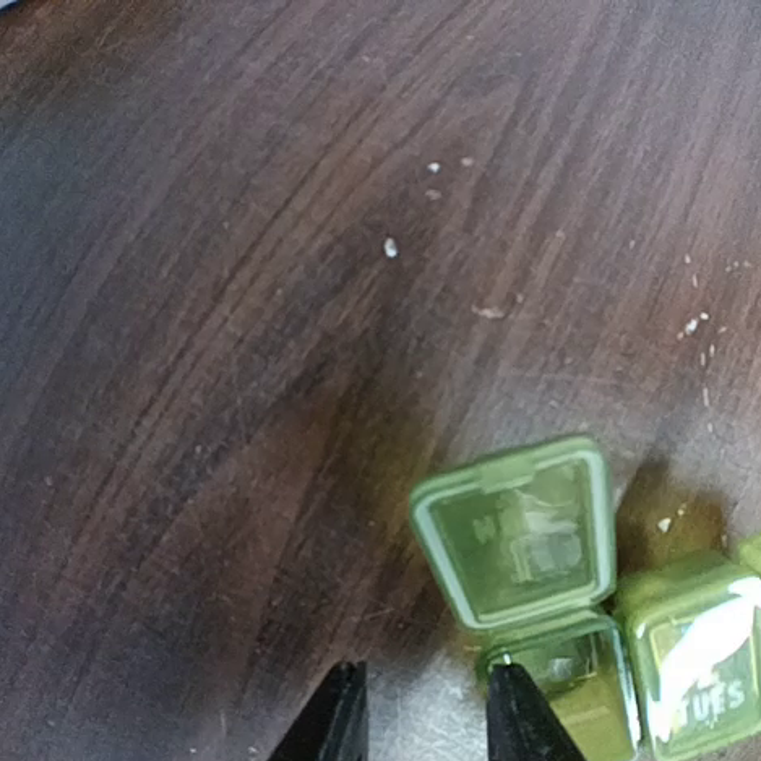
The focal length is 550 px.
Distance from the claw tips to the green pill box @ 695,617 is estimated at 5.0 cm.
